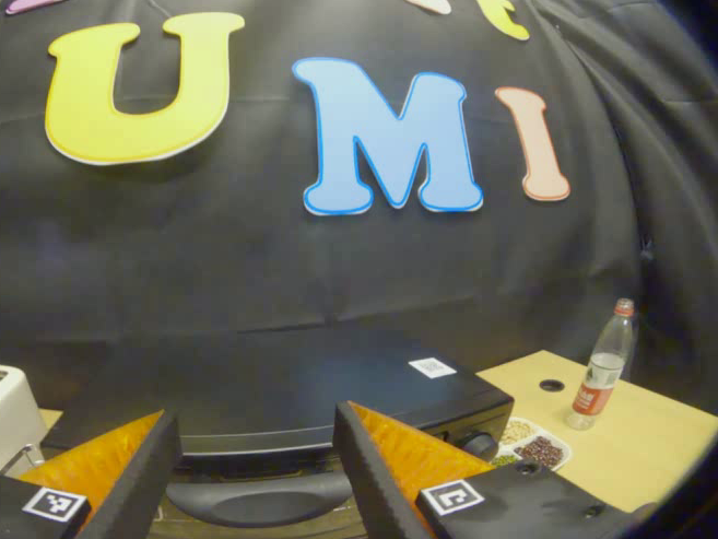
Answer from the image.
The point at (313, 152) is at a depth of 0.519 meters.
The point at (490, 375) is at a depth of 0.661 meters.
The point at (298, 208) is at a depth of 0.518 meters.
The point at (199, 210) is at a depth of 0.453 meters.
